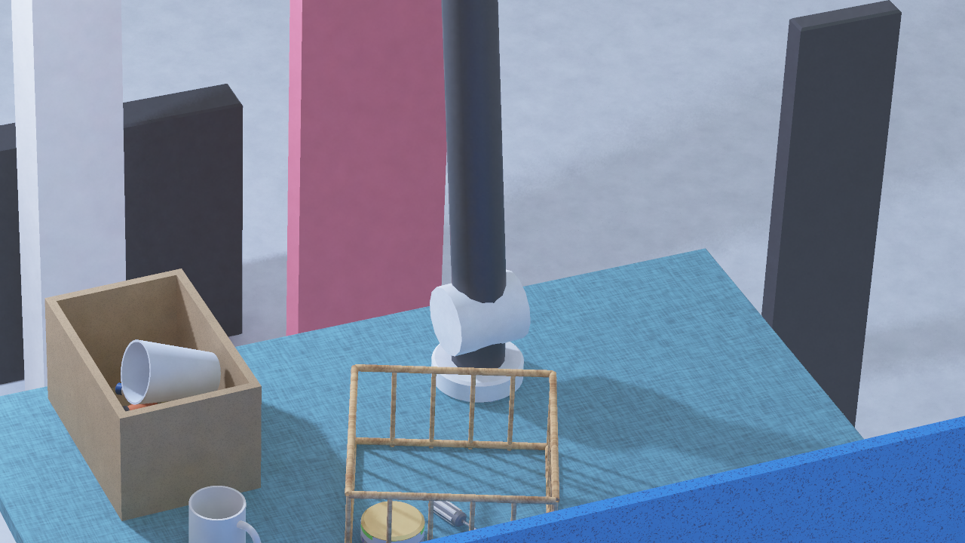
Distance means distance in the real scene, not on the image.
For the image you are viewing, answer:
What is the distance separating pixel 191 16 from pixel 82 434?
277.5cm

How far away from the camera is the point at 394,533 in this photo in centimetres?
512.2

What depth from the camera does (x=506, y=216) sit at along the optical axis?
7.365 m

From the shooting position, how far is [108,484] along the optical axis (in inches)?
204.85

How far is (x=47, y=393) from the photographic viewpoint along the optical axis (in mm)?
5412

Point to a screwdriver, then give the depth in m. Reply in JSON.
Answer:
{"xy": [450, 513], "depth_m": 5.189}

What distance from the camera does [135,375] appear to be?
5232 mm

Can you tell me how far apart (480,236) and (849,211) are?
3.889 ft

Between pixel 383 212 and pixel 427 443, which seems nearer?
pixel 427 443

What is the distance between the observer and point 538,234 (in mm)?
7318

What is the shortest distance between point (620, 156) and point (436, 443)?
2.297 metres

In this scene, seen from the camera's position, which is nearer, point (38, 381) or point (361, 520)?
point (361, 520)

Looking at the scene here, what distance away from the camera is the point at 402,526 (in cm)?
513.6

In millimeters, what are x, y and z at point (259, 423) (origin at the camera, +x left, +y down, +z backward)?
(299, 204, -5189)

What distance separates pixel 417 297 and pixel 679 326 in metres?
1.062

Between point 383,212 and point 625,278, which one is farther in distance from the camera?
point 383,212

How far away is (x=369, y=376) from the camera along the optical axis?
17.960 feet

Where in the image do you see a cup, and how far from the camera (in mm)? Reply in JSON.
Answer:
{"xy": [166, 372], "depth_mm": 5169}

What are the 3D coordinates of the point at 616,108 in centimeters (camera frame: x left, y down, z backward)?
(-26.6, -32.5, -770.7)
